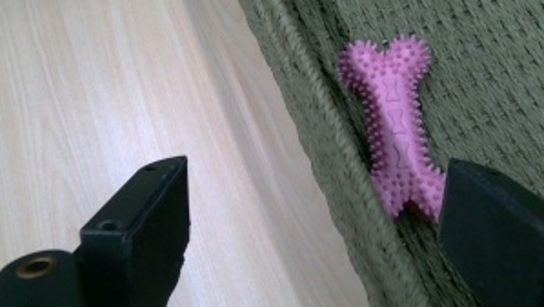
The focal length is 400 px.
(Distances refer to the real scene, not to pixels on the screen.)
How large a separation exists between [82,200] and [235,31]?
6.53 inches

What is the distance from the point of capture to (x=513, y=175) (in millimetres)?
244

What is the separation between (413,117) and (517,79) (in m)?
0.09

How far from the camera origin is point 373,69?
0.24 metres

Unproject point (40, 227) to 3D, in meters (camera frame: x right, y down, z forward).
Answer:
(-0.163, 0.053, 0.280)

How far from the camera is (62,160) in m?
0.29

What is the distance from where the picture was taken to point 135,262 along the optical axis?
7.0 cm

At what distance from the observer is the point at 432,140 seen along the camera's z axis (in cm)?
25.6

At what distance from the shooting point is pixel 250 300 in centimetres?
25.1

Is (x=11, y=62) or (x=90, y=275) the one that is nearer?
(x=90, y=275)

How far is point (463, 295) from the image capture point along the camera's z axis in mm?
232

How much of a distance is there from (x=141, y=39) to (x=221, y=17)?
0.07 metres

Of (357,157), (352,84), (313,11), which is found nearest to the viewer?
(357,157)

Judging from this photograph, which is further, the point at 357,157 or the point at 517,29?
the point at 517,29

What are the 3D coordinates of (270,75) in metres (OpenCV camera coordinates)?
(-0.001, -0.057, 0.287)

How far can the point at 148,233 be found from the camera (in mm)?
75

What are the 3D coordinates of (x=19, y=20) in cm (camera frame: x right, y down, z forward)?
(-21.0, -11.0, 32.8)

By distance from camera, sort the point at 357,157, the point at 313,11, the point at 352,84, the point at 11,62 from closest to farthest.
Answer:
the point at 357,157, the point at 352,84, the point at 313,11, the point at 11,62

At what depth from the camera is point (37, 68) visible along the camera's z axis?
0.31 metres

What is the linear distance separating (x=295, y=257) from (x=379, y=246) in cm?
11.9

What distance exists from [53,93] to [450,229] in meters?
0.31

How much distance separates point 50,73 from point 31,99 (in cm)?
2.4

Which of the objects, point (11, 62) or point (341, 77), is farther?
point (11, 62)
